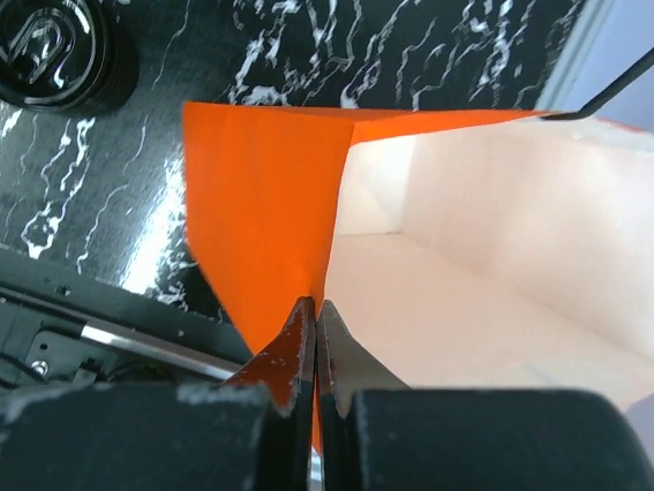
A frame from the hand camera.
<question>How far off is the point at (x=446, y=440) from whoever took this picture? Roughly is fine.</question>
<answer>3 cm</answer>
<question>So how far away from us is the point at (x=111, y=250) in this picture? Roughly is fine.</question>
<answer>39 cm</answer>
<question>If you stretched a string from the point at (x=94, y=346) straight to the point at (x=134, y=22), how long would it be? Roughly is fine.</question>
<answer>28 cm</answer>
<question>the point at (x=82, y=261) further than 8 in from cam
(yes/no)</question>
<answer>yes</answer>
